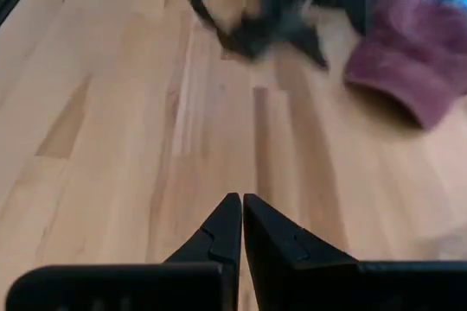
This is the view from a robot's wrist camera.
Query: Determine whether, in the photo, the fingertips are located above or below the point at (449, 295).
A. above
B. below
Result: A. above
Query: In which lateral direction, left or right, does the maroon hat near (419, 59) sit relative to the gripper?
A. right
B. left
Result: A. right
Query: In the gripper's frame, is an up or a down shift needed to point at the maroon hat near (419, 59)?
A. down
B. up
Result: B. up
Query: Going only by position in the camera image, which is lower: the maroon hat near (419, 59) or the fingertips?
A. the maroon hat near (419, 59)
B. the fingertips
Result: B. the fingertips
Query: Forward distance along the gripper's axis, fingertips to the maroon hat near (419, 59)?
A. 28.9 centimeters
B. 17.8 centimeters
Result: A. 28.9 centimeters
